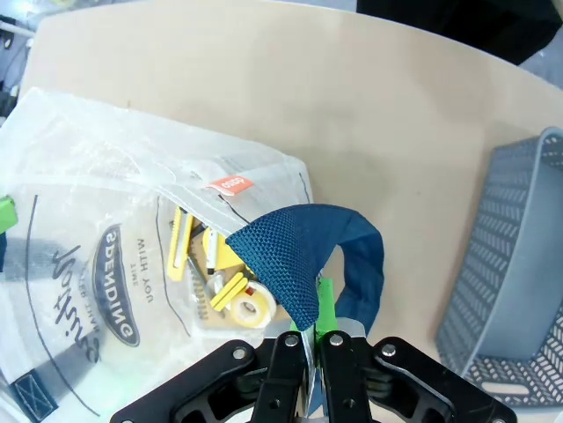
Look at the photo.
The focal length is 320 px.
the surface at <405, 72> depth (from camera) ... 353 millimetres
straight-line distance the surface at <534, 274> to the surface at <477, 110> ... 230 millimetres
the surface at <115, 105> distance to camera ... 470 millimetres
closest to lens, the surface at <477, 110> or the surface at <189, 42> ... the surface at <477, 110>
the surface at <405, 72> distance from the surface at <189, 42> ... 315 millimetres
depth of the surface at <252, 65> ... 405 millimetres
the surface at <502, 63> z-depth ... 312 millimetres
